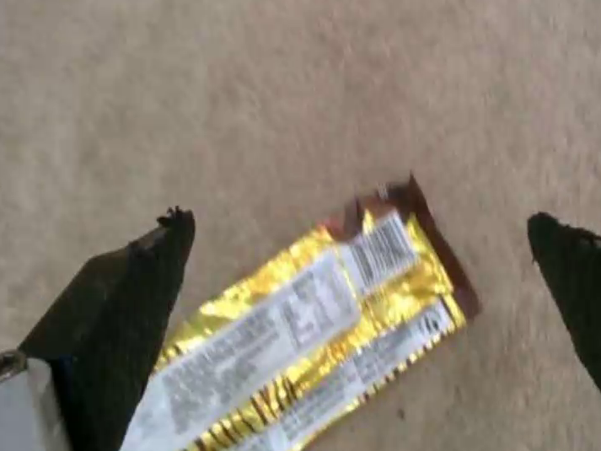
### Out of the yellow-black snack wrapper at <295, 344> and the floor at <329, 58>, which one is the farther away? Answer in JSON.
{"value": "floor"}

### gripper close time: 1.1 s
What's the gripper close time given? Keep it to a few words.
1.1 s

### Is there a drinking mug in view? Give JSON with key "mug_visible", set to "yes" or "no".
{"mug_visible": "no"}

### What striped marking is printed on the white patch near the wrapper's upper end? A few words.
a barcode

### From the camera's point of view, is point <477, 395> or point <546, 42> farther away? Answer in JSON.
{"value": "point <546, 42>"}

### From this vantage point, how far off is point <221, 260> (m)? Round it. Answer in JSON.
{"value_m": 0.23}

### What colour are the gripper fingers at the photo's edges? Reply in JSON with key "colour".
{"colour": "black"}

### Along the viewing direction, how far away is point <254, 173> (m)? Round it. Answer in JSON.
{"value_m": 0.23}

